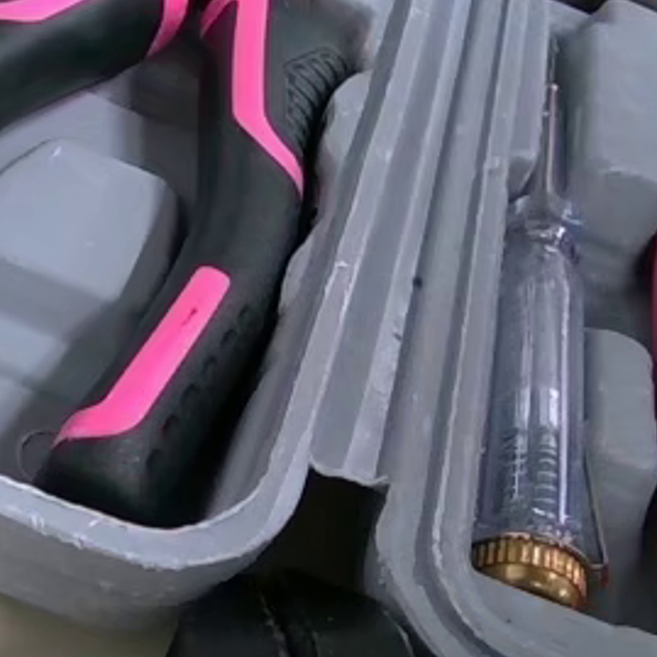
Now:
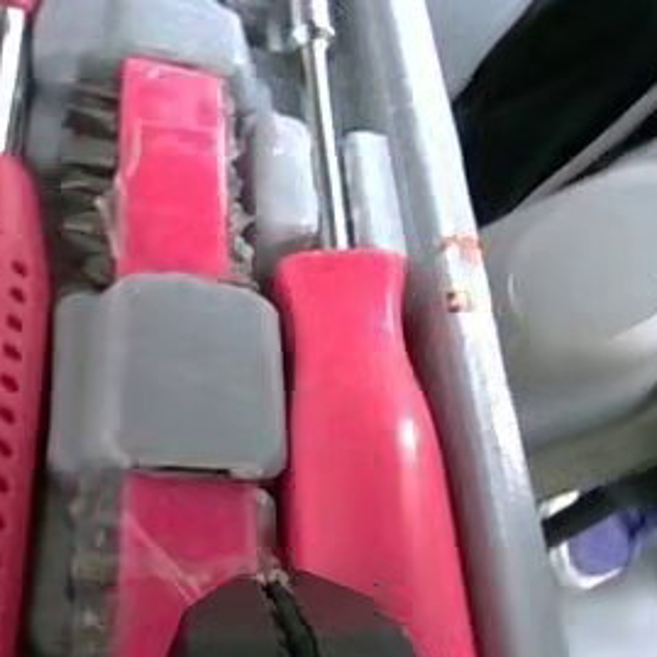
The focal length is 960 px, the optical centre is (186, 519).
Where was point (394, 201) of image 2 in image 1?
out of view
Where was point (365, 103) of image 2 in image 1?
out of view
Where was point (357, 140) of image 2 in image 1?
out of view
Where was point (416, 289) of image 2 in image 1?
out of view
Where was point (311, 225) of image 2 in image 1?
out of view
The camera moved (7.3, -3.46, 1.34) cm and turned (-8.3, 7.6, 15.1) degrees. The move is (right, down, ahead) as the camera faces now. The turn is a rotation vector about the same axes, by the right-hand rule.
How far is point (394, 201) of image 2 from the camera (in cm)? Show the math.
Same point in image 1: out of view, so can't triangulate
Depth: about 14.5 cm
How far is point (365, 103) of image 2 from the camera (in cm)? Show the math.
Same point in image 1: out of view, so can't triangulate
Depth: about 15.8 cm
